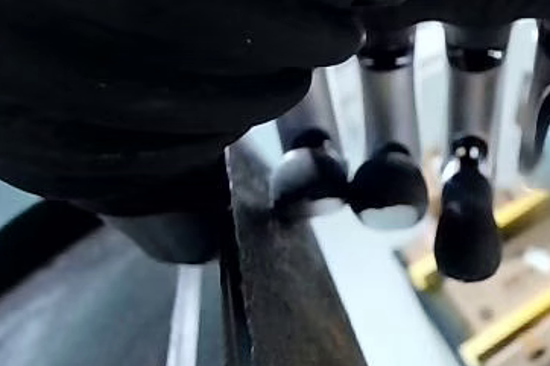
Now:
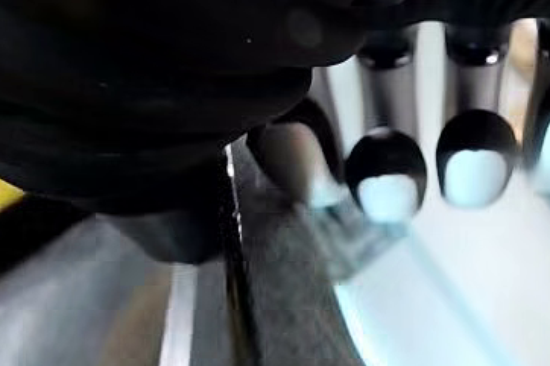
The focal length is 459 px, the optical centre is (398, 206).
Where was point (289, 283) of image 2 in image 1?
on the gripper
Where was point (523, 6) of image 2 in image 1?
on the gripper
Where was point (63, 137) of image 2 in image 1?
on the gripper
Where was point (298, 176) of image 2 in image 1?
moved
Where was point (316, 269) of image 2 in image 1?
on the gripper
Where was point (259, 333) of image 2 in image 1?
on the gripper
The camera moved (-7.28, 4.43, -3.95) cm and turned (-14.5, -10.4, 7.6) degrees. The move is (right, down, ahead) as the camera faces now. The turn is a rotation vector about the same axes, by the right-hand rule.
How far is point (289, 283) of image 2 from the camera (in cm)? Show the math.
In image 1: it moves with the camera, so can't triangulate
Depth by eye ≈ 10.8 cm
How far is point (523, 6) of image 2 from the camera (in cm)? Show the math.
In image 1: it moves with the camera, so can't triangulate
Depth by eye ≈ 8.9 cm
